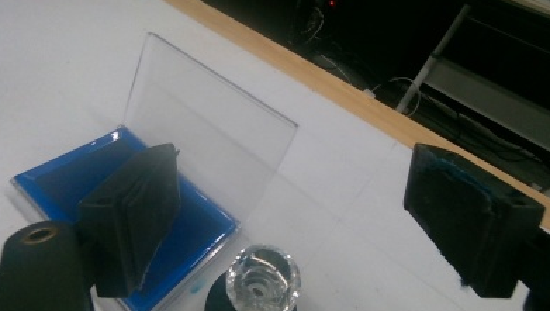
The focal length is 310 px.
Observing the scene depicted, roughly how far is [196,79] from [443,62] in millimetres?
1555

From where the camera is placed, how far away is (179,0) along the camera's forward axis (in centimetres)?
53.1

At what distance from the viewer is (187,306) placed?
187mm

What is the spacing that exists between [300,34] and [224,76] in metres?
1.581

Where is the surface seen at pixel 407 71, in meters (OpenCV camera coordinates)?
(0.697, -0.446, 1.617)

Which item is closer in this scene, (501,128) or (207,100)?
(207,100)

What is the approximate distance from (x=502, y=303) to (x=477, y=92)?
1.474 m

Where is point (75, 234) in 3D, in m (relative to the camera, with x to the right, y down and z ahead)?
(-0.040, 0.016, 0.060)

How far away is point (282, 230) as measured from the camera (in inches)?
9.48

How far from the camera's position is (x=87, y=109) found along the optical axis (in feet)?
0.925

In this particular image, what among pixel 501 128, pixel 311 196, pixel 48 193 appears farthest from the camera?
pixel 501 128

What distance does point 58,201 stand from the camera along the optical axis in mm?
198

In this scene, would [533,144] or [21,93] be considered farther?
[533,144]

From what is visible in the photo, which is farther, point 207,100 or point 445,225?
point 207,100

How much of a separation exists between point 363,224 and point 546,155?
5.639 ft

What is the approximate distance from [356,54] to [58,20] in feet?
5.667

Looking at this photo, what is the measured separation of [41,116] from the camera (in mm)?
263

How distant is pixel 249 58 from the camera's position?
16.47 inches

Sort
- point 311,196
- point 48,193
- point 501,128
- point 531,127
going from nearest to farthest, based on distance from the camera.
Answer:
point 48,193 → point 311,196 → point 531,127 → point 501,128

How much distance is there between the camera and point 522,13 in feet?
2.698

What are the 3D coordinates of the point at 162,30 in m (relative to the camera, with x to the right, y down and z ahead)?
(-0.156, -0.174, 0.416)

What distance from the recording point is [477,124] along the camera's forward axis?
1.614m

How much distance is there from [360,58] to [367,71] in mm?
91
